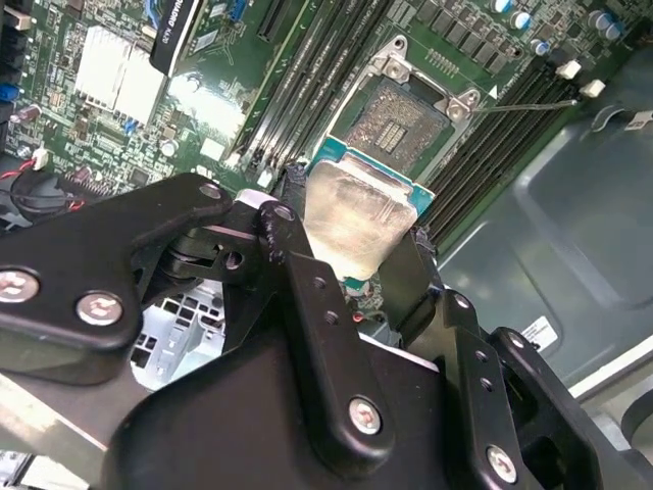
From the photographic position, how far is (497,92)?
0.244 metres

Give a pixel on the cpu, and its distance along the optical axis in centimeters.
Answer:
(357, 218), 14.5 centimeters

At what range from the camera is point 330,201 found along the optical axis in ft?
0.465

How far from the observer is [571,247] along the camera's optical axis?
0.706 ft

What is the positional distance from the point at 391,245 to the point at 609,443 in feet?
0.281

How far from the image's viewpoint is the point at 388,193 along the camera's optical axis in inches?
5.54

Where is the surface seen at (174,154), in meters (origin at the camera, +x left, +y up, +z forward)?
(0.100, 0.059, 0.269)

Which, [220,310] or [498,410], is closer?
[498,410]

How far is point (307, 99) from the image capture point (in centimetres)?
24.6

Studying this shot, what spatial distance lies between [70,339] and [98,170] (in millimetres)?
260

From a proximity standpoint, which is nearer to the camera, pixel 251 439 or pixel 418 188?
pixel 251 439

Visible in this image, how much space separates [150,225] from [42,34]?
22.4 cm

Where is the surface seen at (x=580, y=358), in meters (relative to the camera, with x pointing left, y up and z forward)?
(-0.115, -0.052, 0.181)

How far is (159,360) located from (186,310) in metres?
0.054

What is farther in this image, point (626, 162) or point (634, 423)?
point (634, 423)

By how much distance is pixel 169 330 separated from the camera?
0.313 meters

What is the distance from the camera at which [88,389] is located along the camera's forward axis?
0.058 metres

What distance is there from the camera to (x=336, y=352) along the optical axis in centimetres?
7.1
